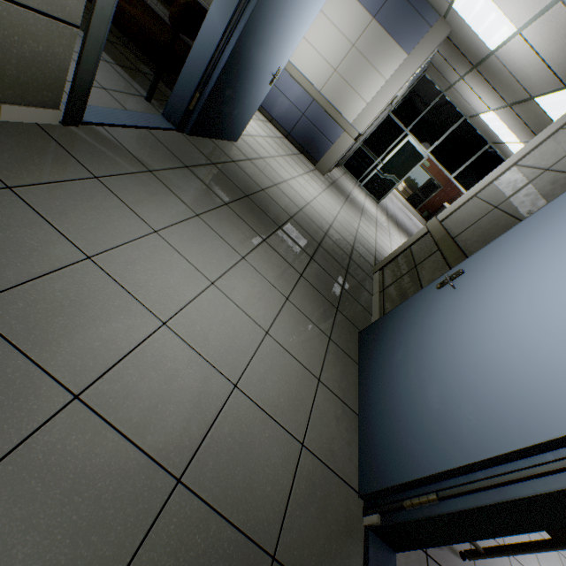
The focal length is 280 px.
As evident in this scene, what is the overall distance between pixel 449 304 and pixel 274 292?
1290mm

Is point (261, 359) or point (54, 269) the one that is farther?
point (261, 359)

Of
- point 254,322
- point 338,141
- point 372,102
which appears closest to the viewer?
point 254,322

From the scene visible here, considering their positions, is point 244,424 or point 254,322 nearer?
point 244,424

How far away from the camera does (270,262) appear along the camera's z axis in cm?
258

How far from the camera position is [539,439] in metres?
1.09

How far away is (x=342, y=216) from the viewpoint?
17.8ft

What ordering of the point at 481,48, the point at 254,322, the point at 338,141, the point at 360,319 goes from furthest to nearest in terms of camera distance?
1. the point at 338,141
2. the point at 481,48
3. the point at 360,319
4. the point at 254,322

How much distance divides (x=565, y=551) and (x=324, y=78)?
781 cm

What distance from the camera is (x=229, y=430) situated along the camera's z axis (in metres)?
1.35

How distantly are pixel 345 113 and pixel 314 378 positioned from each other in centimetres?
601

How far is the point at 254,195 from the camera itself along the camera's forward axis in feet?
10.8

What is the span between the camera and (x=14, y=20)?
4.47 feet

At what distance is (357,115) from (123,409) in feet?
22.0

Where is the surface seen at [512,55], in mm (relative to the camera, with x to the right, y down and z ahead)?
(3418, -3392, 4215)

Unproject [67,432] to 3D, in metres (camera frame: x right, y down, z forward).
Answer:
(-0.74, 0.51, 0.97)

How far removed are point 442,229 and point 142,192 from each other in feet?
10.8

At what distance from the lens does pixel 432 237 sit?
355cm

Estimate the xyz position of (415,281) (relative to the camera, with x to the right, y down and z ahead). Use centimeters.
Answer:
(147, -1, 314)

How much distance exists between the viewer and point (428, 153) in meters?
8.68

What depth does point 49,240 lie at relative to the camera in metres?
1.36

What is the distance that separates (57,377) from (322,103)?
6731 mm

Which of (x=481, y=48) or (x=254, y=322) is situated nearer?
(x=254, y=322)
